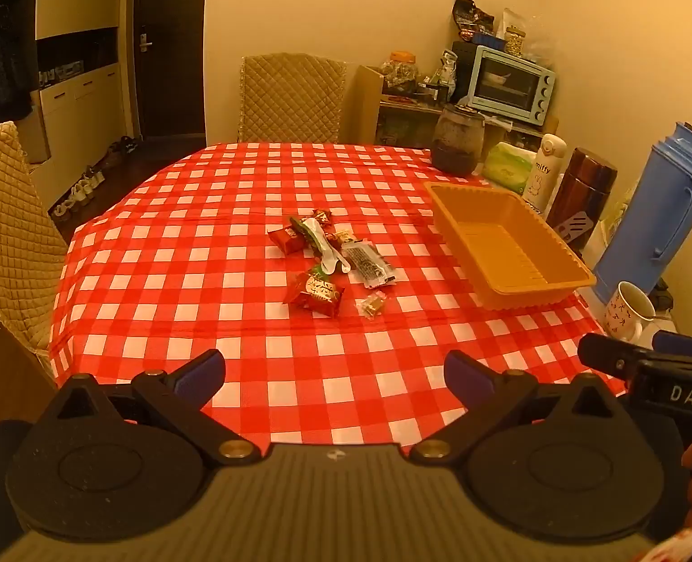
Can you tell me which is farther away, the spot at <488, 421> or the spot at <164, 96>? Format: JSON
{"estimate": "spot at <164, 96>"}
Estimate the real-world distance between the spot at <488, 421> and the spot at <258, 479>. Answer in centimetres. Round it. Format: JSON
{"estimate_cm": 5}
What's the z-distance of the spot at <320, 217> from the camera (centimetres)? Round it. Format: JSON
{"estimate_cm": 52}
Work out how far the spot at <258, 479> is from the camera's viewpoint. Answer in centimetres. Round it. Format: JSON
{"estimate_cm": 5}
If I'm looking through this camera, how far away is the spot at <397, 35> (centimetres)? Round it. Format: JSON
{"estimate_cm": 125}
What's the depth to the spot at <559, 28> (centimetres)? Round it. Format: JSON
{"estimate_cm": 100}
Need depth of the spot at <379, 152> from the camera. Answer in centimetres. Round it. Format: JSON
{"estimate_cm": 82}
